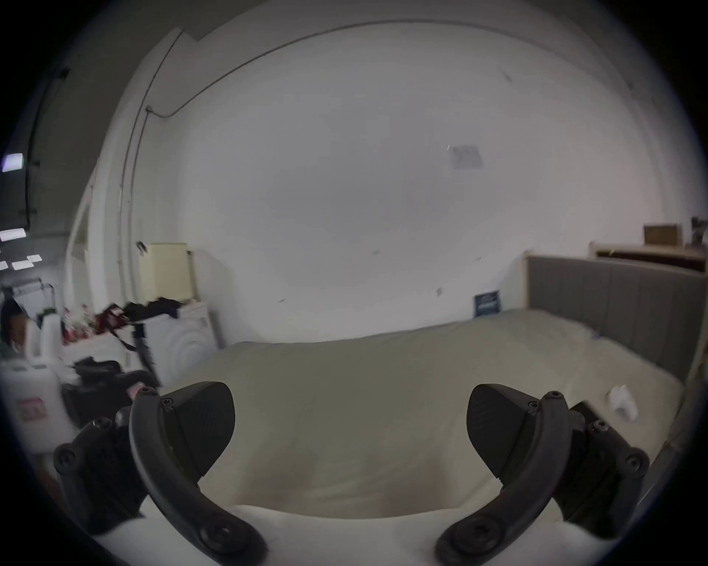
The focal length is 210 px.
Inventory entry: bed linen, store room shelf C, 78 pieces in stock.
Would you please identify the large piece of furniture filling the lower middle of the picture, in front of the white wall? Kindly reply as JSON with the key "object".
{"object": "bed"}
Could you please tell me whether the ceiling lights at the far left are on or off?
Switched on
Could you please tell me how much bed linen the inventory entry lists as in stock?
The entry lists 78 pieces of bed linen in stock.
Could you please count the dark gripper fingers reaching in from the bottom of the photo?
There are two dark gripper fingers.
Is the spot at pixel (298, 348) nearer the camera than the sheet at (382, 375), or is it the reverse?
Looks like the sheet at (382, 375).
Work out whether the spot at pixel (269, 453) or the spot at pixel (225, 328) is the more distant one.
The spot at pixel (225, 328) is deeper.
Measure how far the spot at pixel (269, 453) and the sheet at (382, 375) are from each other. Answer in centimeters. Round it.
Looks like 50cm.
